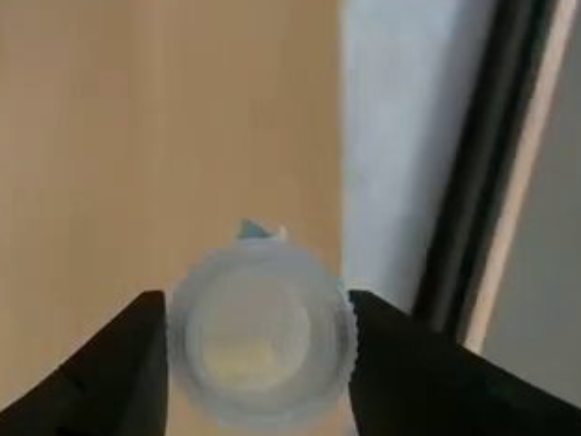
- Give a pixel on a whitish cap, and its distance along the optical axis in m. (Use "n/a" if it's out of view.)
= [202, 338], 0.101 metres
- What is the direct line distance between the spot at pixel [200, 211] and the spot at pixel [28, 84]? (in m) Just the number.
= 0.073
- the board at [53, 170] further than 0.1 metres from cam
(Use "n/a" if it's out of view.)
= yes
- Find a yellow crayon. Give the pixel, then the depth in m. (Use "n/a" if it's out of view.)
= n/a
